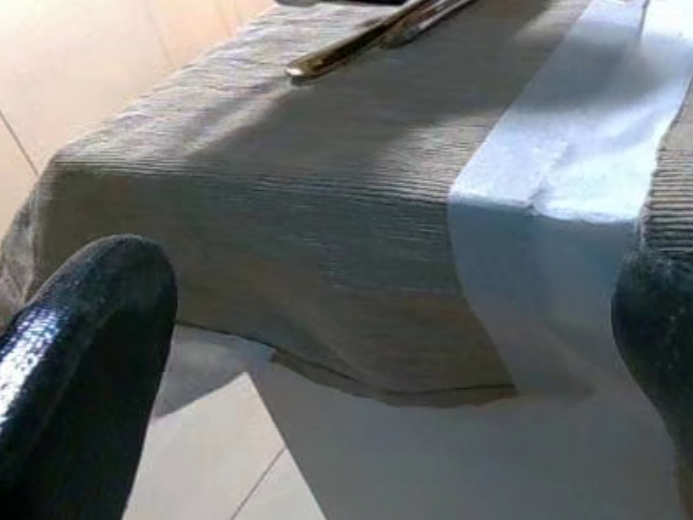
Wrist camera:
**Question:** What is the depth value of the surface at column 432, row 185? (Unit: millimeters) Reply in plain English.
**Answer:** Looking through the camera, the surface at column 432, row 185 is about 173 mm away.

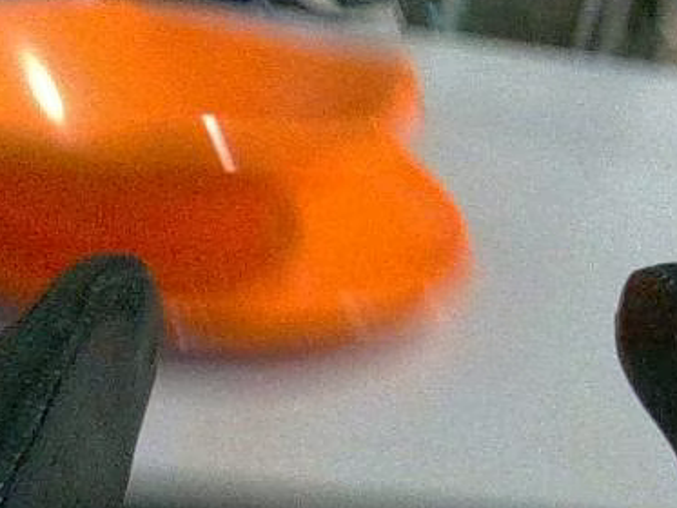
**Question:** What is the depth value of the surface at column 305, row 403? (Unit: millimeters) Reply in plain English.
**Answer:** Looking through the camera, the surface at column 305, row 403 is about 196 mm away.

